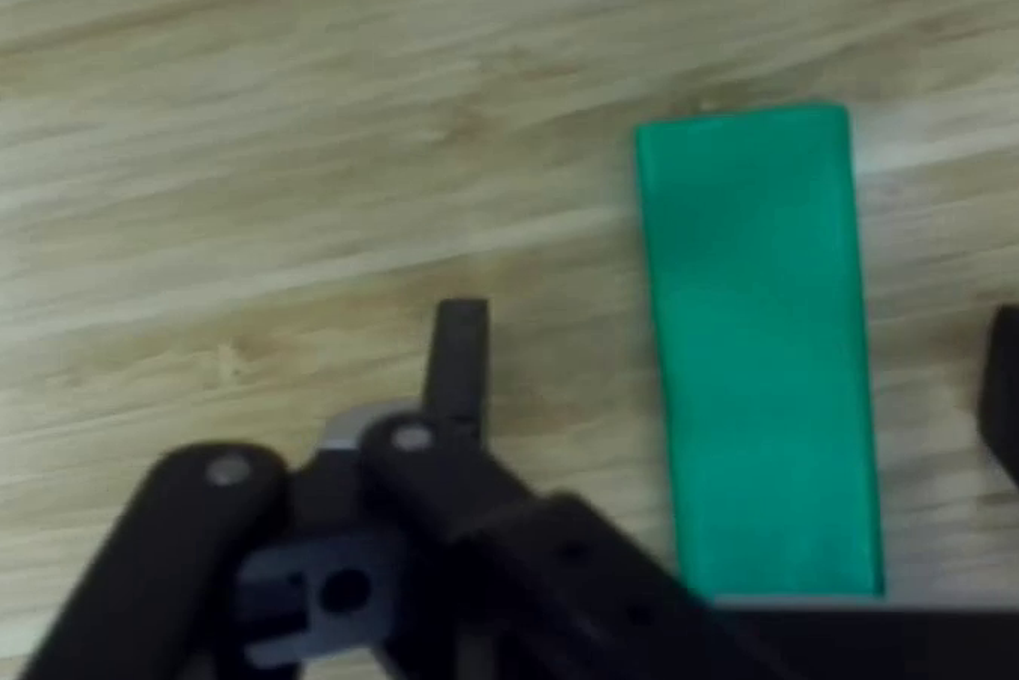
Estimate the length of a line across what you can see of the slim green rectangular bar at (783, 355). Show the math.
True size ≈ 2.8 cm
Edges: (657, 366), (867, 349)
Apparent size = √((867 − 657)² + (366 − 349)²) = 211 px
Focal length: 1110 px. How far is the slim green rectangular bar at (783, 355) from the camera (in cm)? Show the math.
Distance = focal length × true size ÷ apparent size = 1110 × 2.8 ÷ 211 = 14.7 cm
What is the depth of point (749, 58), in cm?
16.3
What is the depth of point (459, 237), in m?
0.169
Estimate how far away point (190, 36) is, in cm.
16.7
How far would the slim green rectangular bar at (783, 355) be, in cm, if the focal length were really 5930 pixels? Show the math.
Distance = focal length × true size ÷ apparent size = 5930 × 2.8 ÷ 211 = 78.7 cm
